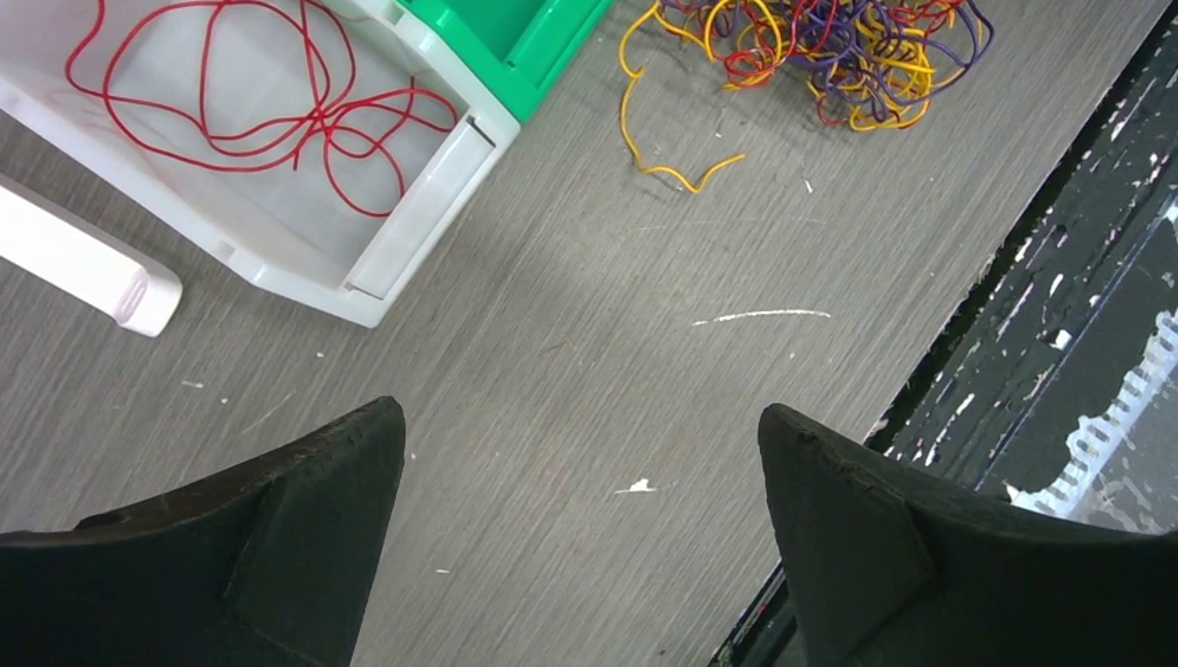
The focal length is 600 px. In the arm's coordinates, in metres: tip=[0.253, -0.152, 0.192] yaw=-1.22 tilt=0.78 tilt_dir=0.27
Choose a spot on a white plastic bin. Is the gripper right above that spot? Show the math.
White plastic bin: at (332, 256)
Spot straight below the gripper: (557, 337)
Offset right in the image ≈ -0.115 m
Offset up in the image ≈ 0.043 m
Image right, in the arm's axes = (cos(yaw), sin(yaw)) = (cos(-1.22), sin(-1.22)) = (0.344, -0.939)
Image up, in the arm's axes = (-sin(yaw), cos(yaw)) = (0.939, 0.344)
Move = offset right × image right + offset up × image up = -0.115 × (0.344, -0.939) + 0.043 × (0.939, 0.344) = (0.001, 0.123) m
Target = tip + move = (0.253, -0.152) + (0.001, 0.123) = (0.254, -0.029) m
Distance to move = √(0.001² + 0.123²) = 0.123 m
Lined up (within 0.02 m)? 0.123 ≥ 0.02, so no
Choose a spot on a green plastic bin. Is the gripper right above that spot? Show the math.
Green plastic bin: at (529, 45)
Spot straight below the gripper: (557, 337)
Offset right in the image ≈ -0.013 m
Offset up in the image ≈ 0.135 m
Image right, in the arm's axes = (cos(yaw), sin(yaw)) = (cos(-1.22), sin(-1.22)) = (0.344, -0.939)
Image up, in the arm's axes = (-sin(yaw), cos(yaw)) = (0.939, 0.344)
Move = offset right × image right + offset up × image up = -0.013 × (0.344, -0.939) + 0.135 × (0.939, 0.344) = (0.122, 0.059) m
Target = tip + move = (0.253, -0.152) + (0.122, 0.059) = (0.375, -0.093) m
Distance to move = √(0.122² + 0.059²) = 0.136 m
Lined up (within 0.02 m)? 0.136 ≥ 0.02, so no
